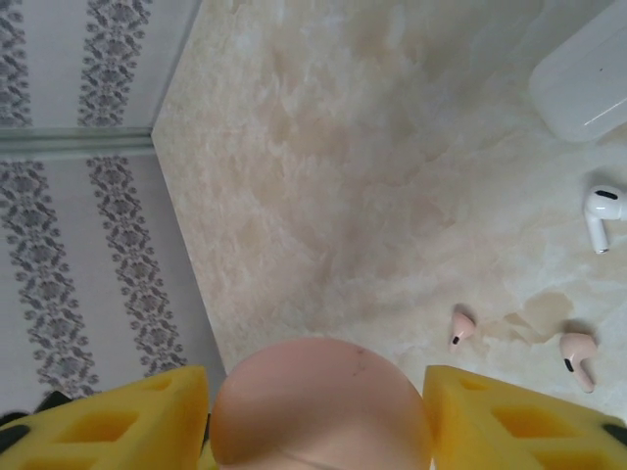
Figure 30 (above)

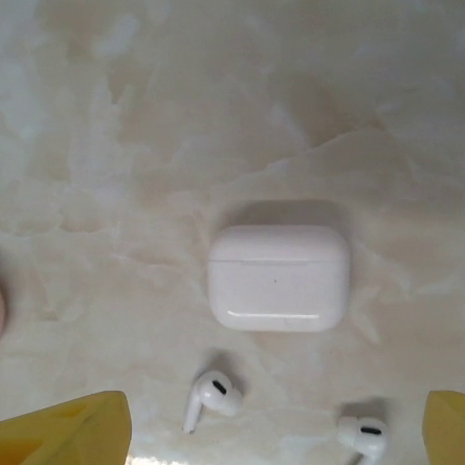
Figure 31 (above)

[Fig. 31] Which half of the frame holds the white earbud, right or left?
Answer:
Right.
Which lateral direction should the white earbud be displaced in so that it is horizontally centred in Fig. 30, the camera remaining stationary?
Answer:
Left.
